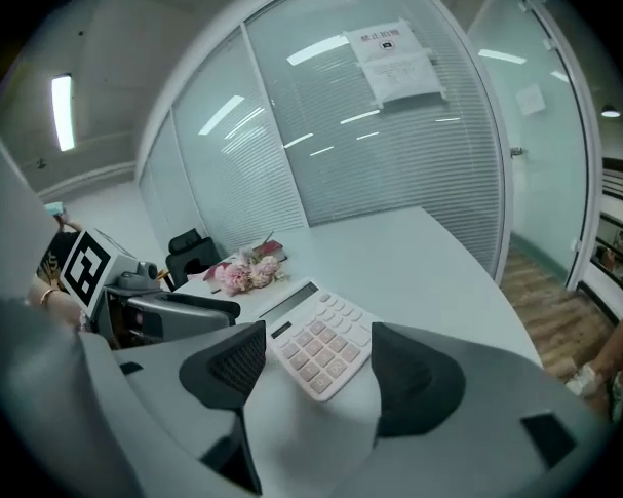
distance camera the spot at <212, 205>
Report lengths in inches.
48.8 inches.
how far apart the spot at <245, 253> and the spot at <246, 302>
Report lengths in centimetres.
Just about 12.1 centimetres.
